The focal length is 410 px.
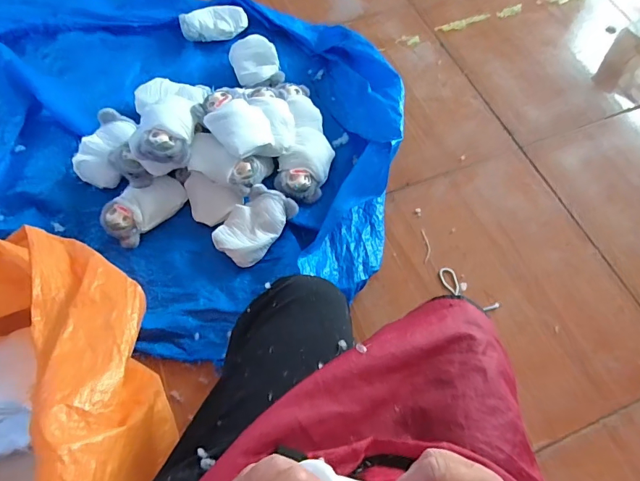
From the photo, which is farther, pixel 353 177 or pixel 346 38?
pixel 346 38

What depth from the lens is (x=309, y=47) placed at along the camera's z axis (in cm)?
113.6

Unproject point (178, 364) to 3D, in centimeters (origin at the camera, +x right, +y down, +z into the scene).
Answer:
(-27.4, 23.9, 79.5)

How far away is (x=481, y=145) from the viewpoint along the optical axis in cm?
104.0

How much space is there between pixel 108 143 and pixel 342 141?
0.546 m

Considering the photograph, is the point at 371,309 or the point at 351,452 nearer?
the point at 351,452

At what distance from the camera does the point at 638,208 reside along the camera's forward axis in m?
0.957

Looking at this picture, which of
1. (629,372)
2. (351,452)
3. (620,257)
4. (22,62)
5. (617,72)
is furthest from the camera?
(617,72)

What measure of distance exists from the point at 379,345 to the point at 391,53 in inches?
37.46

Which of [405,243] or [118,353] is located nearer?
[118,353]

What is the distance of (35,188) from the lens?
937mm

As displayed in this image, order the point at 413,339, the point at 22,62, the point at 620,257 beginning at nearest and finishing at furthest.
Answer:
1. the point at 413,339
2. the point at 620,257
3. the point at 22,62

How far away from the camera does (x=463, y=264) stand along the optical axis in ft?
2.945

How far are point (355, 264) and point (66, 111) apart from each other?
2.674 feet

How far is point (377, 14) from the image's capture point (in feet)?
4.017

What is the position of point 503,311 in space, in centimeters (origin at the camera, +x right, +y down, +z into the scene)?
(38.2, 14.7, 85.3)

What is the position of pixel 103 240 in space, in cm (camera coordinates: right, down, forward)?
(-47.7, -0.1, 90.5)

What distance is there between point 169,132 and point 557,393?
3.094ft

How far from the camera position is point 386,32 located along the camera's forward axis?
119.8cm

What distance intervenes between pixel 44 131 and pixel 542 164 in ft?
4.043

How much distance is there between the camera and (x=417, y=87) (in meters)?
1.114

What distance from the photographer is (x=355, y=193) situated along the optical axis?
879 millimetres

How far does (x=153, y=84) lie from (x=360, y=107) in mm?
524
